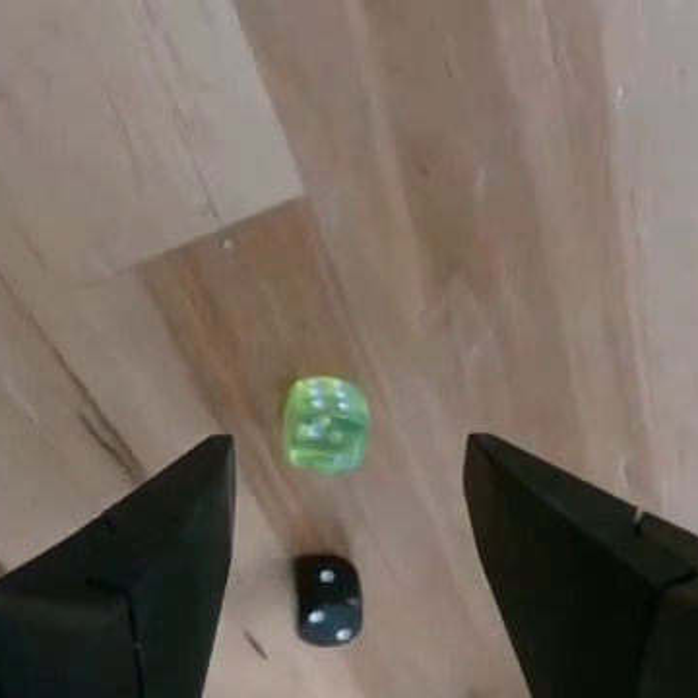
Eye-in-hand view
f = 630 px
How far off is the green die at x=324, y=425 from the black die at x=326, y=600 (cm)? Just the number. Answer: 4
